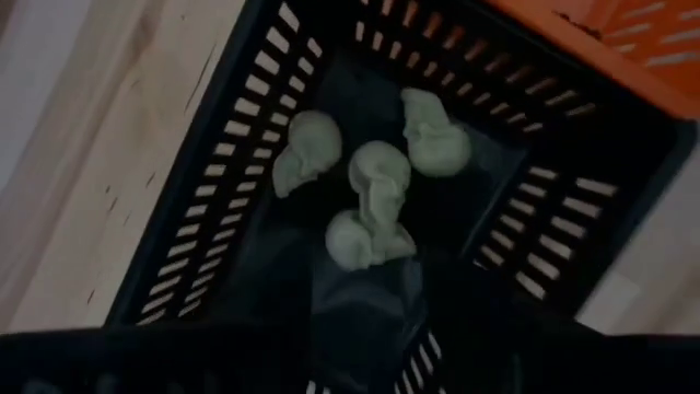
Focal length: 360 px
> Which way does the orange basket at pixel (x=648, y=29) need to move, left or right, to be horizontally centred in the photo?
left
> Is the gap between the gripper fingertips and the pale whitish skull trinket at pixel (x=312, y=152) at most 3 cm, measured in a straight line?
nope
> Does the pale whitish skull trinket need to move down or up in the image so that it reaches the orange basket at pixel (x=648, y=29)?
up
